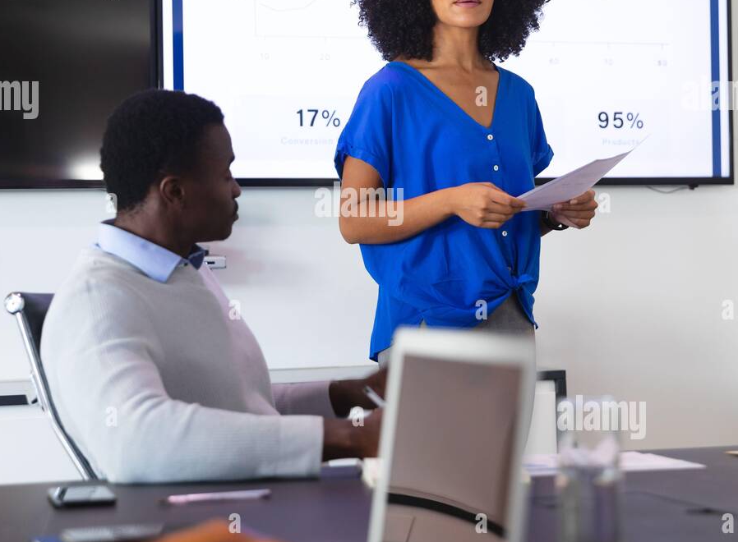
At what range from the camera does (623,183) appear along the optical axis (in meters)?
3.28

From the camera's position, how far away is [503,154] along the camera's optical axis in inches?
79.1

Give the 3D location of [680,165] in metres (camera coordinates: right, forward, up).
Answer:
(1.00, 3.34, 0.34)

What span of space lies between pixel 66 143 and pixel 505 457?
2396 millimetres

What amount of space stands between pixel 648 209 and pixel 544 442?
964mm

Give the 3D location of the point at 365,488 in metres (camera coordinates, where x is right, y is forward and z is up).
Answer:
(0.00, 1.21, -0.25)

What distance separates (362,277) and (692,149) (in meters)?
1.16

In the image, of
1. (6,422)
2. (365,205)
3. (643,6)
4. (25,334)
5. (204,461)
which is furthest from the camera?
(643,6)

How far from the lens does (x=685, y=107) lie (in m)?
3.34

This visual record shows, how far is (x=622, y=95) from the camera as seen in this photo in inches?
129

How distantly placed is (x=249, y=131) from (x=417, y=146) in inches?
42.8

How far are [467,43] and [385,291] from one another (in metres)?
0.55

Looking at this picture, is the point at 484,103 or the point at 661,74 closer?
the point at 484,103

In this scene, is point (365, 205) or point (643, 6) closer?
point (365, 205)

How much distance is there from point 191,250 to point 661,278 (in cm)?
217

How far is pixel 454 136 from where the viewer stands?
1976mm

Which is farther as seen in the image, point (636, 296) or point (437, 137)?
point (636, 296)

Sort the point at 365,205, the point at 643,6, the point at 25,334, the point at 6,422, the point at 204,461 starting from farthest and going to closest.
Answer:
the point at 643,6 > the point at 6,422 > the point at 365,205 > the point at 25,334 > the point at 204,461

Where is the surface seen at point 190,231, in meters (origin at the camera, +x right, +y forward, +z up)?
(-0.27, 1.56, 0.06)

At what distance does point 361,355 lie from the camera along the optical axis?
10.3 ft

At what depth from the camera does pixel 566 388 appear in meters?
3.16

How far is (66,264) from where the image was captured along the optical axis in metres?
2.91

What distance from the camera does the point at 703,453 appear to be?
4.94 ft
